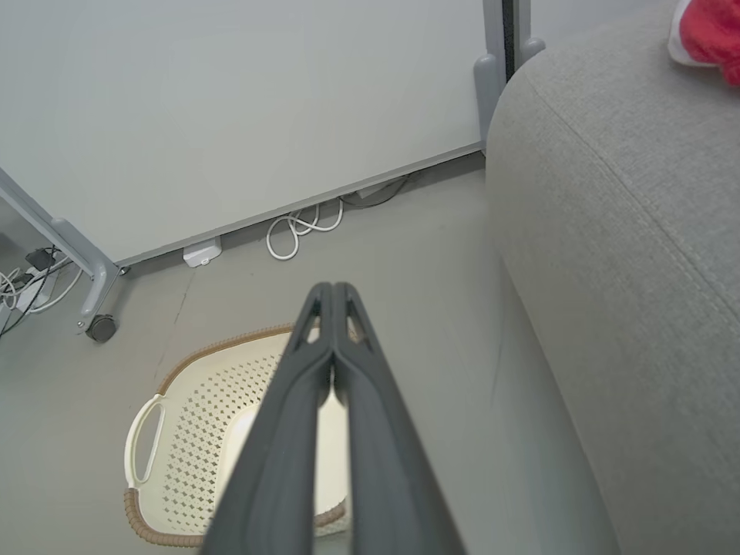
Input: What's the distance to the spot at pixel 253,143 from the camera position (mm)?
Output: around 723 millimetres
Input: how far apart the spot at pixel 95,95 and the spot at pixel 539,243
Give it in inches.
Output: around 29.8 inches
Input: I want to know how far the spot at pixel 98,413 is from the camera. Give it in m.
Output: around 0.693 metres
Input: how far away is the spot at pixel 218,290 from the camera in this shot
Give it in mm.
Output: around 833 millimetres
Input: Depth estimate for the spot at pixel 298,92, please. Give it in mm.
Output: around 663 millimetres
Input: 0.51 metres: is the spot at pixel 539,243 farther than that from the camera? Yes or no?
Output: no
